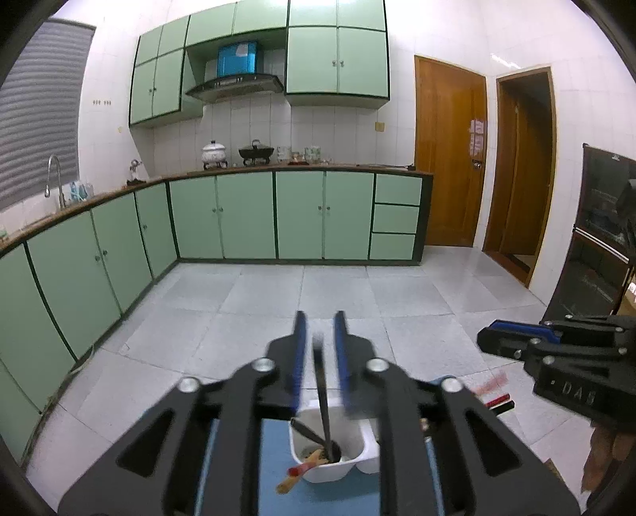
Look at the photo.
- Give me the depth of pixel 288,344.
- about 9.3 cm
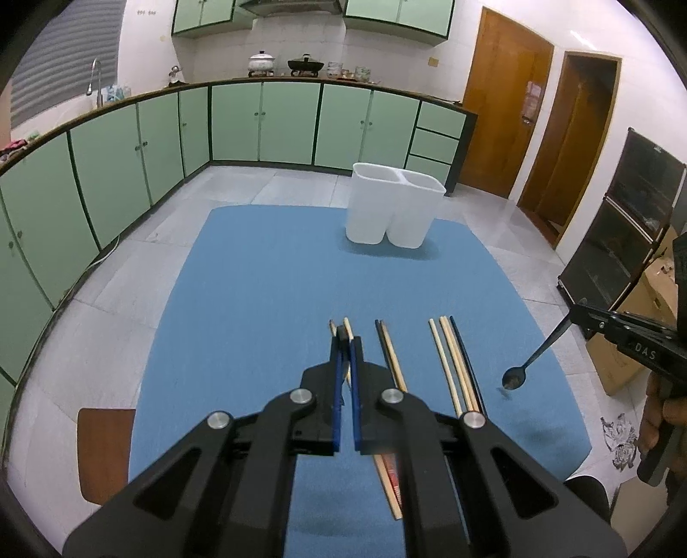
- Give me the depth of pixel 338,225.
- about 47.8 cm
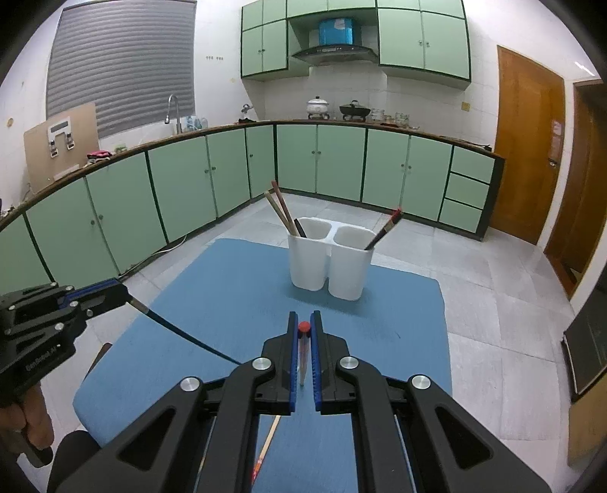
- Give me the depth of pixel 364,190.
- about 199.0 cm
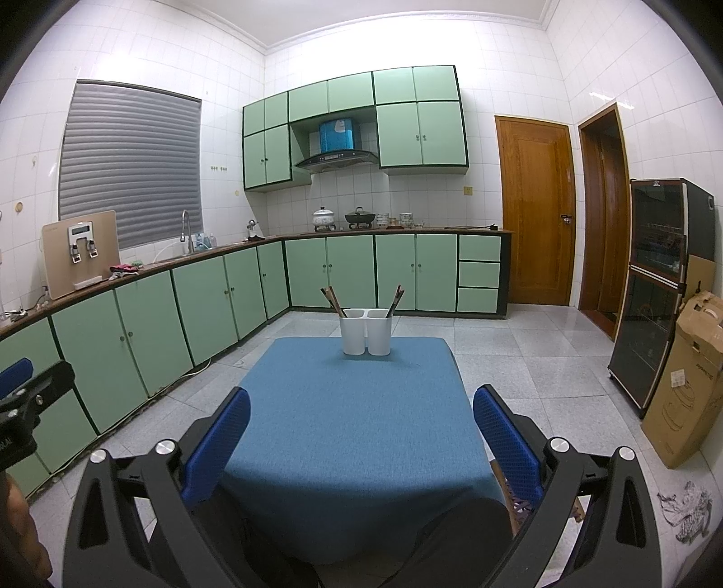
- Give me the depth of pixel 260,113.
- about 233.9 cm
